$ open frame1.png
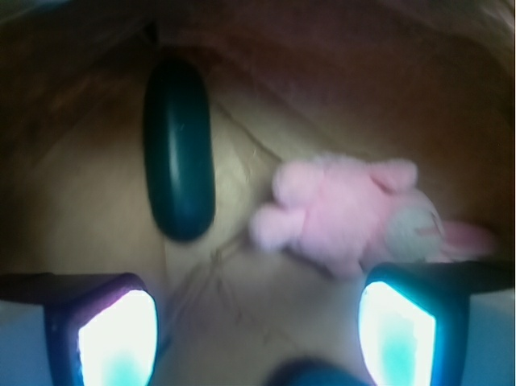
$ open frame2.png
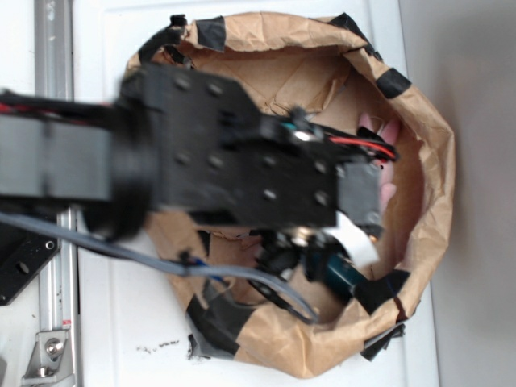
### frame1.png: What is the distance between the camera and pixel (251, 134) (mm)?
roughly 117 mm

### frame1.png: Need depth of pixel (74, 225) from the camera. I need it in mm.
roughly 108 mm

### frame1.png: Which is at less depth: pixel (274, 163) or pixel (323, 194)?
pixel (323, 194)

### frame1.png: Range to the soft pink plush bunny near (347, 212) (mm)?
roughly 94 mm

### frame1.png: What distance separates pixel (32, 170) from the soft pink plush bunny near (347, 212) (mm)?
roughly 130 mm

